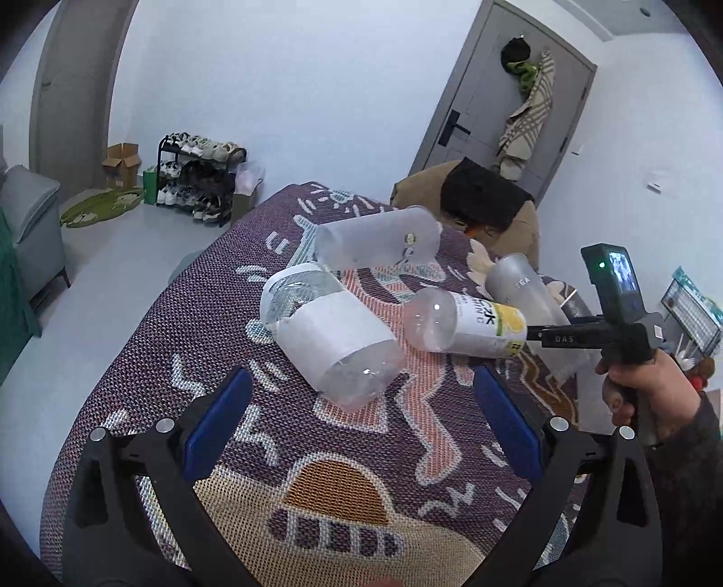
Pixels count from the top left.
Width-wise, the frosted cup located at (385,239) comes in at 6.5cm.
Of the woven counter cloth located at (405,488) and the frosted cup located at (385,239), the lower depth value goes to the woven counter cloth.
